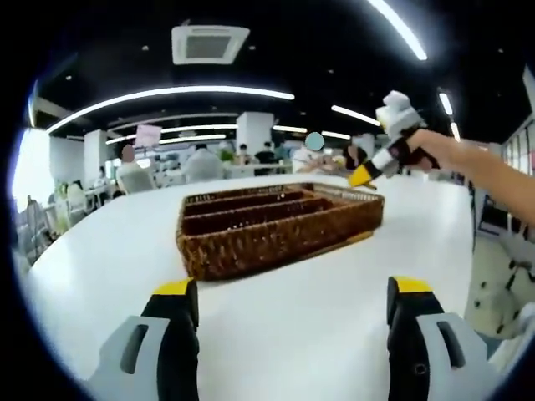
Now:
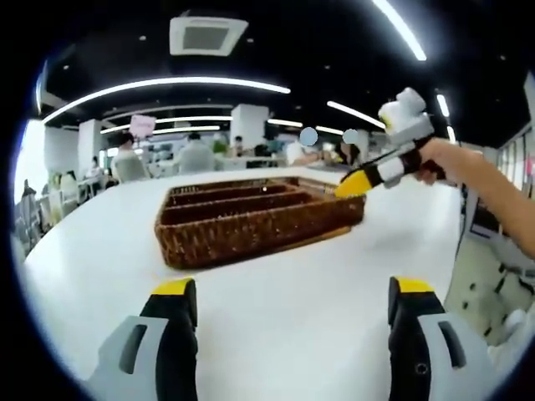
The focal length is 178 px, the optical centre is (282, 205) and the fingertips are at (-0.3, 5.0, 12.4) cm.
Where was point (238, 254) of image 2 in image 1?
[265, 263]
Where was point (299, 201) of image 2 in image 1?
[319, 207]
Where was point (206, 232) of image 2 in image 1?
[233, 242]
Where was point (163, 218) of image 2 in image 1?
[184, 228]
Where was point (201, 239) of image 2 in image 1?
[228, 249]
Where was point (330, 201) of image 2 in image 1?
[353, 206]
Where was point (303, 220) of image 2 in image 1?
[328, 226]
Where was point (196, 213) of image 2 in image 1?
[216, 222]
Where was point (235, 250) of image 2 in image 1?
[262, 259]
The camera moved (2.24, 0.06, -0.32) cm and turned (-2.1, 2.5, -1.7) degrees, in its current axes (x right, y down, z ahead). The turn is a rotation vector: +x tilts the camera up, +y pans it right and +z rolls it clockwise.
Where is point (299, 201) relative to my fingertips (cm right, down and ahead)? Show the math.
Match in image 1: (319, 207)
Lens distortion: small
Without the rotation = (319, 207) rotated by (2.1, -2.5, 1.7) degrees = (311, 201)
Disparity in x = 311 - 299 = 12 px
Pixels from centre = 311 - 282 = 29 px
Depth = (focal length × move right - pixels from centre × move ahead) / disparity = (178 × 2.24 - 29 × (-0.32)) / 12 = (398.72 - (-9.28)) / 12 = 408 / 12 = 34.0 cm
Right of the camera = (x - centre x) × depth / focal length = (299 - 282) × 34.0 / 178 = 3.2 cm
Down from the camera = (y - centre y) × depth / focal length = (201 - 205) × 34.0 / 178 = -0.8 cm
From the fingertips = (right, down, depth) - fingertips = (3.2, -0.8, 34.0) - (-0.3, 5.0, 12.4) = (3.5, -5.8, 21.6) cm
Between the fingers? no
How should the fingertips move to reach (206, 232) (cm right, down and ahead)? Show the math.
Match in image 1: (233, 242)
Lens distortion: too large to triangulate
Estimated depth ≈ 17.1 cm
Right of the camera ≈ -8.0 cm
Down from the camera ≈ 2.8 cm
From the fingertips = (right, down, depth) - fingertips = (-8.0, 2.8, 17.1) - (-0.3, 5.0, 12.4) = (-7.7, -2.2, 4.7) cm
Between the fingers? no
